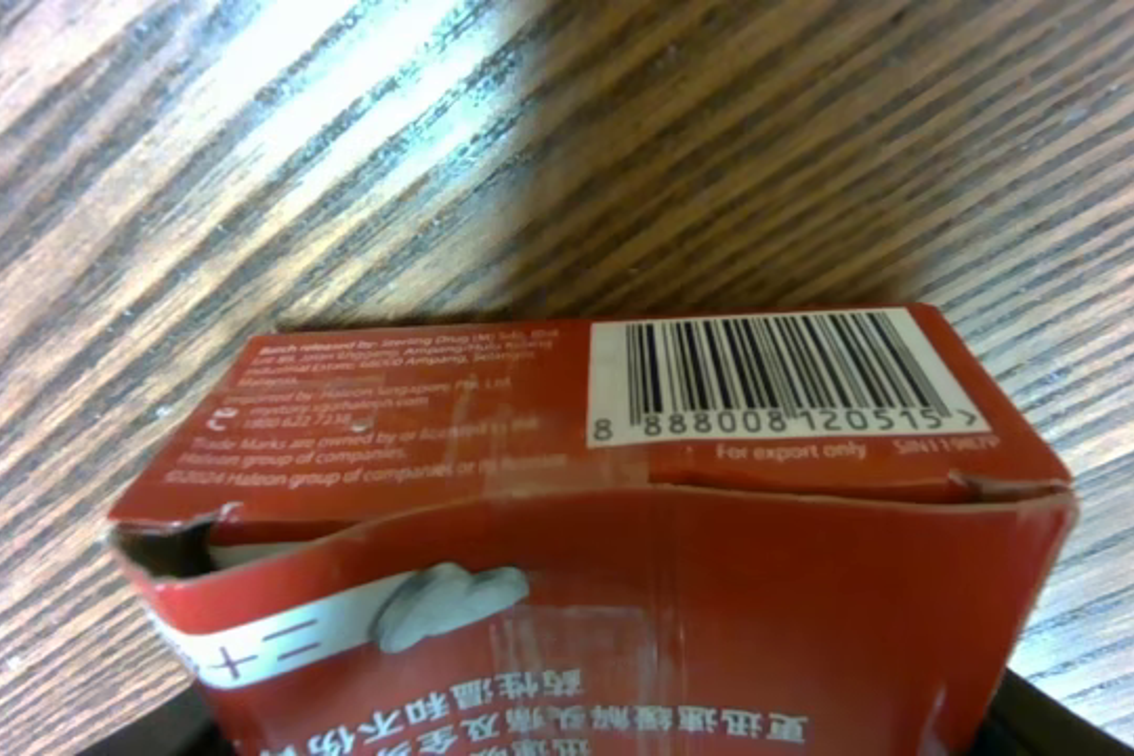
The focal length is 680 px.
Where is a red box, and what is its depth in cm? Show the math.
Position in the image: (574, 536)
Endpoints: (125, 565), (1071, 522)
Size in the image = √((1071 - 125)² + (565 - 522)²) = 947 px
Physical size ≈ 6.8 cm
Distance from the camera = focal length × physical size / size in the image = 680 × 6.8 / 947 = 4.9 cm
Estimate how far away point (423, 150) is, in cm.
6.5
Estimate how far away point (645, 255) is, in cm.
7.0
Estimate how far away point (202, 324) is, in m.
0.07
